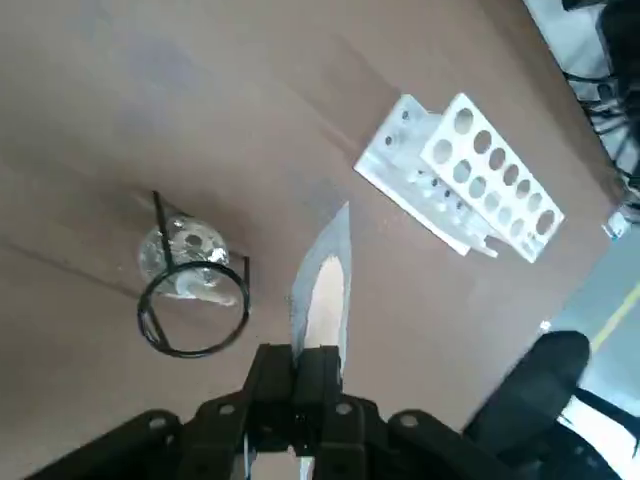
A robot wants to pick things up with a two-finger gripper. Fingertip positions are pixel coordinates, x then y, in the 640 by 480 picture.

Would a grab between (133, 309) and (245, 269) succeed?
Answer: Yes

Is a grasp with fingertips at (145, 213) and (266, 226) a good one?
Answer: No

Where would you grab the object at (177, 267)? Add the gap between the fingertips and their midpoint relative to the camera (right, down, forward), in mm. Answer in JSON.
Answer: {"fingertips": [[131, 301], [248, 275]], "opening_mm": 90, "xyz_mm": [-104, 35, 308]}

